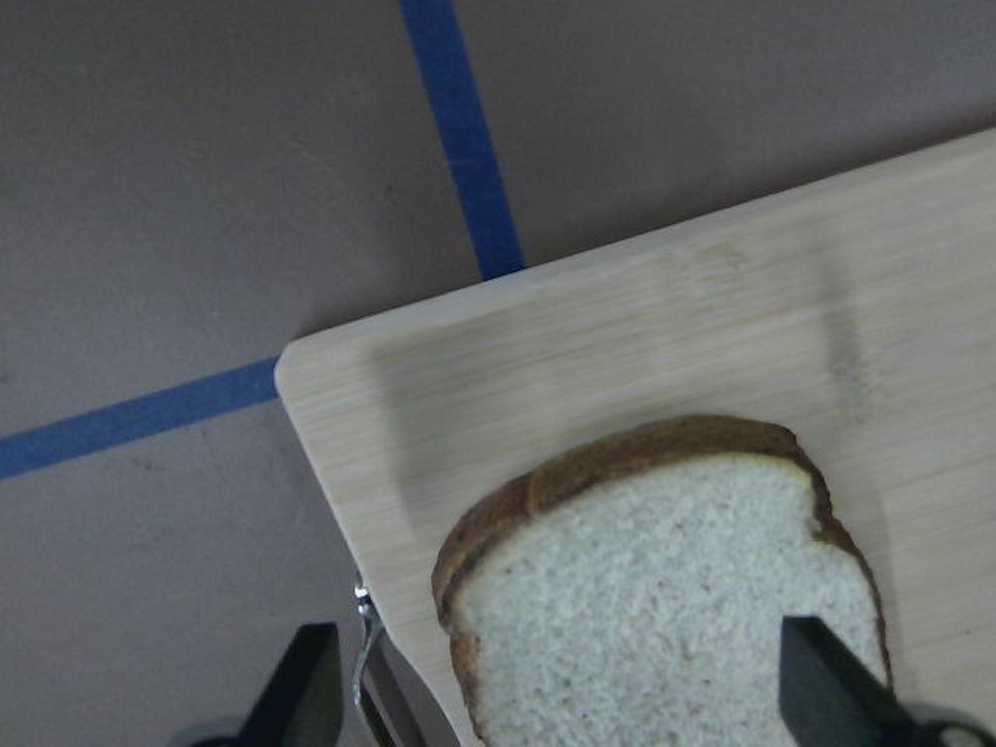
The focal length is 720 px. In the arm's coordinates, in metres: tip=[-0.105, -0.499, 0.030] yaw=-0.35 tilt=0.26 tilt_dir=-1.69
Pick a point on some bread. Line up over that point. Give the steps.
Bread: pixel (613, 592)
Going straight down, the gripper lands at: (550, 613)
Error right in the image ≈ 0.015 m
Error up in the image ≈ 0.005 m
Image right, in the arm's axes = (cos(yaw), sin(yaw)) = (cos(-0.35), sin(-0.35)) = (0.939, -0.343)
Image up, in the arm's axes = (-sin(yaw), cos(yaw)) = (0.343, 0.939)
Move = error right * image right + error up * image up = 0.015 * (0.939, -0.343) + 0.005 * (0.343, 0.939) = (0.016, 0.000) m
Goal = tip + move = (-0.105, -0.499) + (0.016, 0.000) = (-0.089, -0.499) m
Length of the move = sqrt(0.016^2 + 0.000^2) = 0.016 m
Lined up before moving (within 0.02 m)? 0.016 < 0.02, so yes
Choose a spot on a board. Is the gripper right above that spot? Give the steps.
Board: pixel (825, 310)
Going straight down, the gripper lands at: (550, 613)
Error right in the image ≈ 0.061 m
Error up in the image ≈ 0.069 m
Image right, in the arm's axes = (cos(yaw), sin(yaw)) = (cos(-0.35), sin(-0.35)) = (0.939, -0.343)
Image up, in the arm's axes = (-sin(yaw), cos(yaw)) = (0.343, 0.939)
Move = error right * image right + error up * image up = 0.061 * (0.939, -0.343) + 0.069 * (0.343, 0.939) = (0.081, 0.044) m
Goal = tip + move = (-0.105, -0.499) + (0.081, 0.044) = (-0.024, -0.455) m
Length of the move = sqrt(0.081^2 + 0.044^2) = 0.092 m
Lined up (within 0.02 m)? 0.092 >= 0.02, so no
